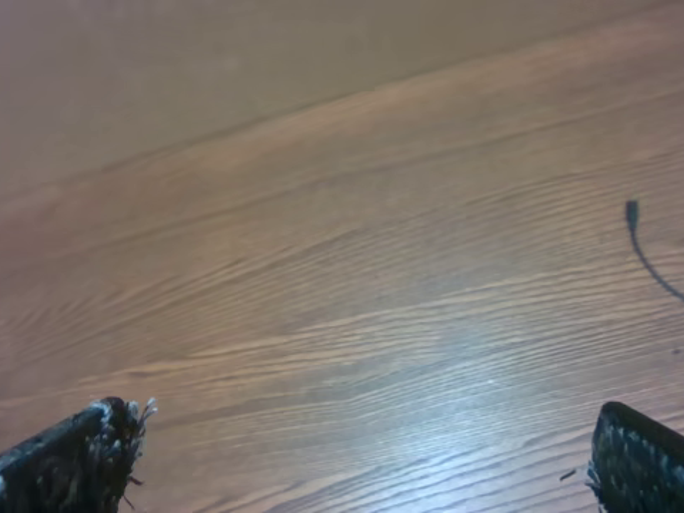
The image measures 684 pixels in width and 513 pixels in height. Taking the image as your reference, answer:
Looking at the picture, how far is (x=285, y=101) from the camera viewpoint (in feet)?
2.403

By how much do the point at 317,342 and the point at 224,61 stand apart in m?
0.423

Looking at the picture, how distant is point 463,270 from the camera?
52.8cm

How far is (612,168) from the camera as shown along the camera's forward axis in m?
0.537

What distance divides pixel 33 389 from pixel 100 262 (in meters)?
0.187

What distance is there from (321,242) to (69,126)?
0.455 m

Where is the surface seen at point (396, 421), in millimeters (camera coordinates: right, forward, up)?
(57, 468, -167)

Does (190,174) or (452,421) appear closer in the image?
(452,421)

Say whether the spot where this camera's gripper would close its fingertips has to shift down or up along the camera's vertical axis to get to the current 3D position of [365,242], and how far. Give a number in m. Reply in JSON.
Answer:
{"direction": "up", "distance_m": 0.051}

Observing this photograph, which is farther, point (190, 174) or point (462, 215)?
point (190, 174)

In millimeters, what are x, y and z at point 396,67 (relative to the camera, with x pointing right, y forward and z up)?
(85, 701, 289)

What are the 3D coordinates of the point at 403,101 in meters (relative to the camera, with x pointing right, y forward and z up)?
(0.094, 0.688, 0.232)

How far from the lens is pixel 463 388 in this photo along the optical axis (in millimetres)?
464

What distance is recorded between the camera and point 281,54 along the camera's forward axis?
0.667m

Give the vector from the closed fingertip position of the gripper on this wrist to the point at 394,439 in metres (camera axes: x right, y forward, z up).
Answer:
(0.047, 0.365, -0.149)

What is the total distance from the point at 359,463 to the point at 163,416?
0.790ft

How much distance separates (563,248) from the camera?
19.93 inches

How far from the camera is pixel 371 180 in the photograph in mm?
632

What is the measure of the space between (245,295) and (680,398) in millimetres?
480

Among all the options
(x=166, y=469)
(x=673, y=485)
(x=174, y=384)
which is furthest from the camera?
(x=174, y=384)

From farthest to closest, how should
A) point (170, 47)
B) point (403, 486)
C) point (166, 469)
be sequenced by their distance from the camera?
point (170, 47), point (166, 469), point (403, 486)

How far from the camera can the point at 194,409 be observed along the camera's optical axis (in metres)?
0.539

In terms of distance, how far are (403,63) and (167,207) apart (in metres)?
0.421

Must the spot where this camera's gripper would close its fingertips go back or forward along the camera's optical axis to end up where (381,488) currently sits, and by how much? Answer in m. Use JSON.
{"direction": "forward", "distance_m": 0.347}

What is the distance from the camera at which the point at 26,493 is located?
0.067 meters

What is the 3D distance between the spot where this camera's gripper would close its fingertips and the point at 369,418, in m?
0.406
